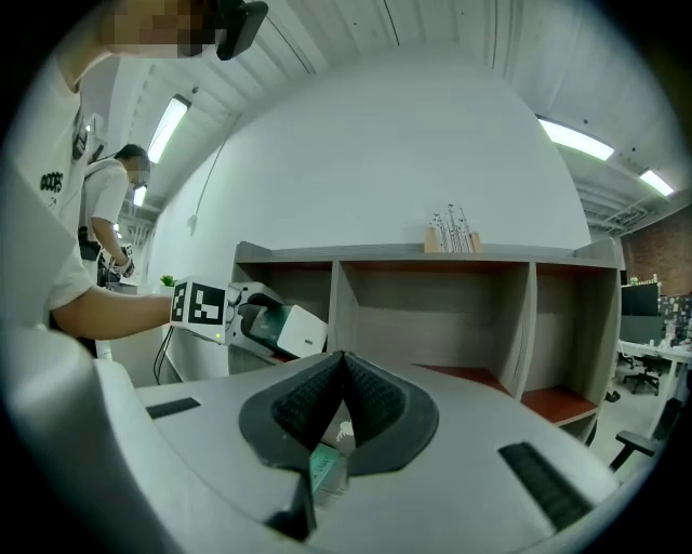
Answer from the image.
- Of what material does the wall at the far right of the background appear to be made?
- It appears to be made of reddish-brown brick.
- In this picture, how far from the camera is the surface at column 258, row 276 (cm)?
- 46.7 cm
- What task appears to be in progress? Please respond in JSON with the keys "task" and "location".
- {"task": "handling an item with a hand-held gripper", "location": "in front of a shelving unit"}
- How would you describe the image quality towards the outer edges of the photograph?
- The outer edges are strongly distorted by a wide-angle lens and darken to black in the corners.
